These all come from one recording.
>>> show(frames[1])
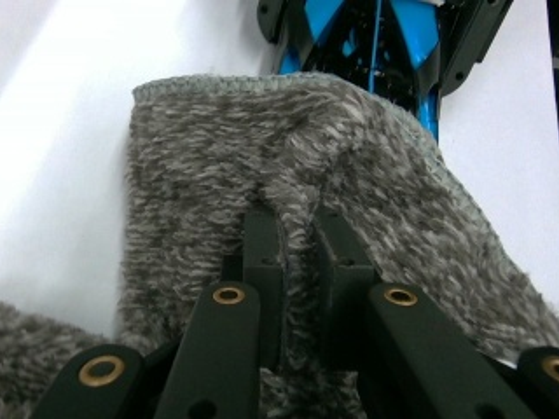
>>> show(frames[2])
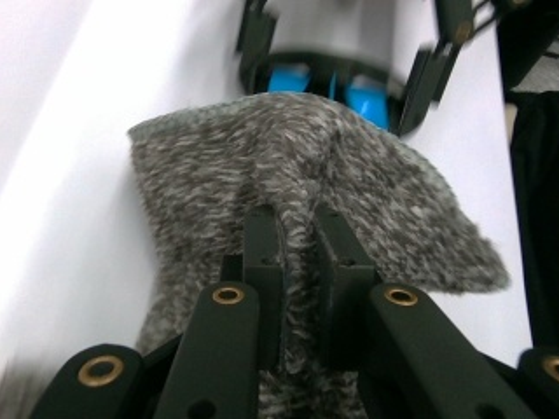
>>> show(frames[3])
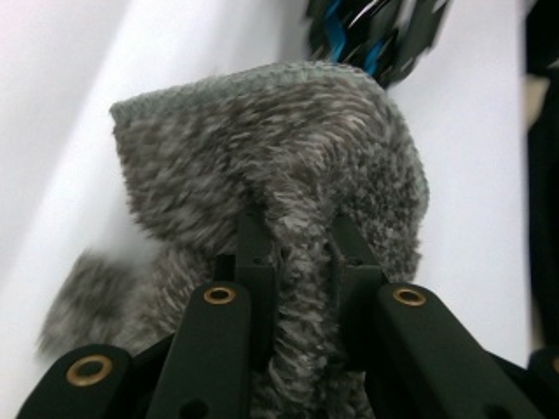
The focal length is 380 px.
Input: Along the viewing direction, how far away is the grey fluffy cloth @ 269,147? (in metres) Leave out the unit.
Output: 0.095
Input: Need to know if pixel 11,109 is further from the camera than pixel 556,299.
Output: no
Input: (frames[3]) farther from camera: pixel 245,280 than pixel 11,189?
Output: no
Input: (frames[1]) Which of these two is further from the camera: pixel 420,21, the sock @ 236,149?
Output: pixel 420,21
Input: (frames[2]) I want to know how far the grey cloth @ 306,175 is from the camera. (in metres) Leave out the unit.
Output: 0.093
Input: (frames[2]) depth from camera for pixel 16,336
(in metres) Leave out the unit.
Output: 0.139
